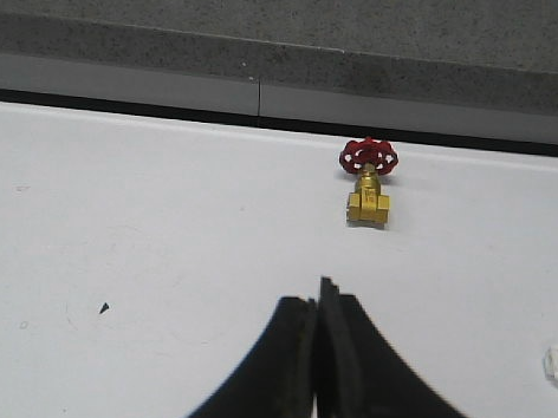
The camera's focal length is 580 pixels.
Looking through the camera, the red handwheel located at (369, 154) is about 50 cm away.
Comparing how far the surface at (348, 365) and the surface at (497, 36) are from the camera, the nearer is the surface at (348, 365).
Measured from the camera, the surface at (494, 152) is 56 cm away.
The surface at (397, 347) has a depth from the camera of 40 cm.
Measured from the camera, the surface at (493, 83) is 51 cm away.
